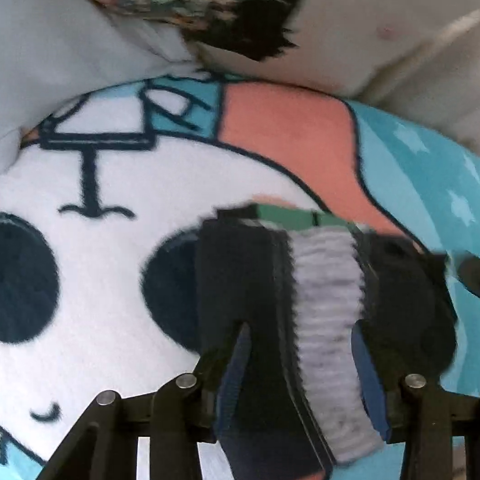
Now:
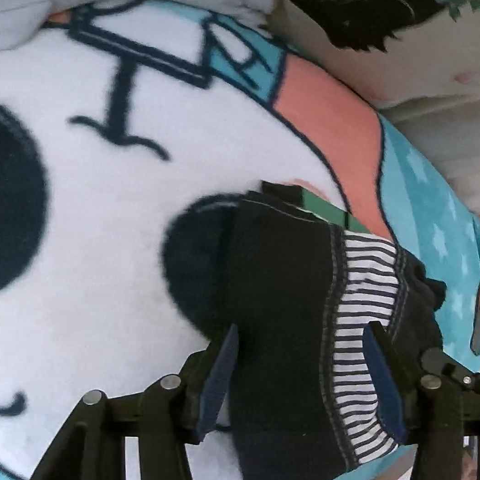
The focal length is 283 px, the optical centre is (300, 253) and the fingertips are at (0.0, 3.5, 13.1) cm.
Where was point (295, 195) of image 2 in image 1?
[248, 213]
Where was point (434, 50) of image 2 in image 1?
[334, 22]
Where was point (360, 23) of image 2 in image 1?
[255, 34]
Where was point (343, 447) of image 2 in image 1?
[316, 446]
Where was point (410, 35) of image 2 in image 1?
[300, 20]
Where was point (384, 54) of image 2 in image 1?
[297, 47]
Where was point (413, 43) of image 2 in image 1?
[310, 25]
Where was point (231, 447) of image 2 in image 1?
[222, 448]
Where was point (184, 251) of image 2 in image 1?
[161, 285]
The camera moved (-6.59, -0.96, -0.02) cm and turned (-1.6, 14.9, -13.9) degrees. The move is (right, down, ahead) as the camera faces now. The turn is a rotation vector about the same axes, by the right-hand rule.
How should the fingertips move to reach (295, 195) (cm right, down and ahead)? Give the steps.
In image 1: (248, 213)
Lens distortion: small
With the camera's turn undone = (248, 213) rotated by (1.6, -14.9, 13.9) degrees = (180, 180)
Parallax in x = 180 - 295 = -115 px
Pixels from centre = 180 - 300 = -120 px
Depth = (focal length * move right - pixels from centre * move ahead) / parallax = (283 * (-6.59) - (-120) * (-0.02)) / (-115) = (-1864.97 - 2.4) / (-115) = -1867.37 / (-115) = 16.2 cm
Right of the camera = (x - centre x) * depth / focal length = (295 - 300) * 16.2 / 283 = -0.3 cm
Down from the camera = (y - centre y) * depth / focal length = (195 - 253) * 16.2 / 283 = -3.3 cm
Offset = (right, down, depth) - fingertips = (-0.3, -3.3, 16.2) - (0.0, 3.5, 13.1) = (-0.3, -6.8, 3.1) cm
Is that point where the fingertips would close? no
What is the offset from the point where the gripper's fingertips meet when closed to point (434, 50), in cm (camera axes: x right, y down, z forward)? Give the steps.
In image 1: (334, 22)
Lens distortion: too large to triangulate
Depth: about 13.5 cm
Right of the camera: about 8.8 cm
Down from the camera: about -13.4 cm
Offset = (right, down, depth) - fingertips = (8.8, -13.4, 13.5) - (0.0, 3.5, 13.1) = (8.8, -16.9, 0.4) cm
Is that point where the fingertips would close? no
